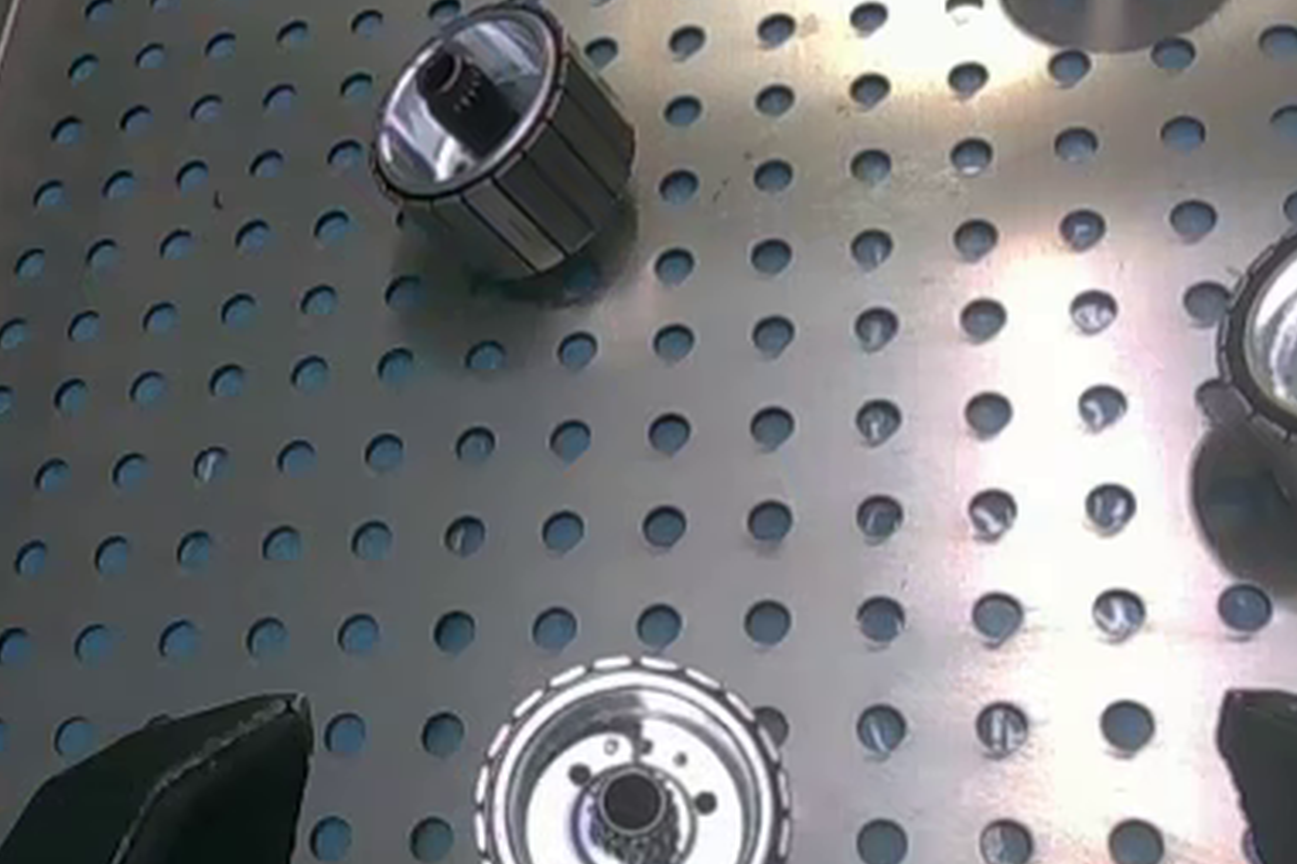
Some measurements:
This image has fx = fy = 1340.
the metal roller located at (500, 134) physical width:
3.5 centimetres
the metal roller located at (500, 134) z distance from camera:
18.6 centimetres
